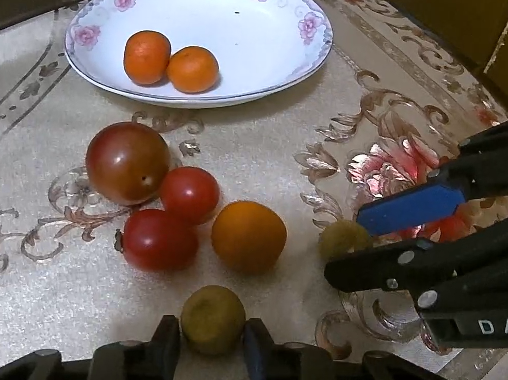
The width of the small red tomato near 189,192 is 2.7 centimetres.
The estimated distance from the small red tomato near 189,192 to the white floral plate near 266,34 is 16.1 centimetres.
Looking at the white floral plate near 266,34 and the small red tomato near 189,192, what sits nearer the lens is the small red tomato.
